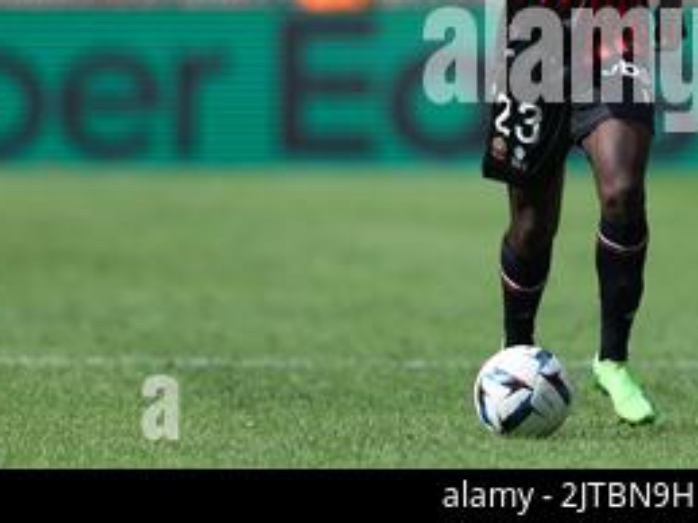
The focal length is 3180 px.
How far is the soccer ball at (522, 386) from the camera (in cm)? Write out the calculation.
Edges: (473, 393), (571, 393)
True size ~ 31.5 cm
Size in the image = 571 - 473 = 98 px
Depth = focal length * true size / size in the image = 3180 * 31.5 / 98 = 1022.1 cm
